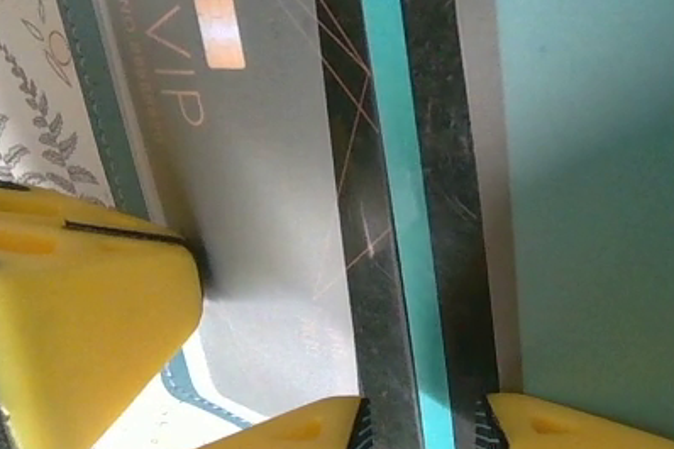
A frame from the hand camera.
| finger alignment to the teal-looking card located at <639, 129> | right: 2.1cm, up: 4.7cm |
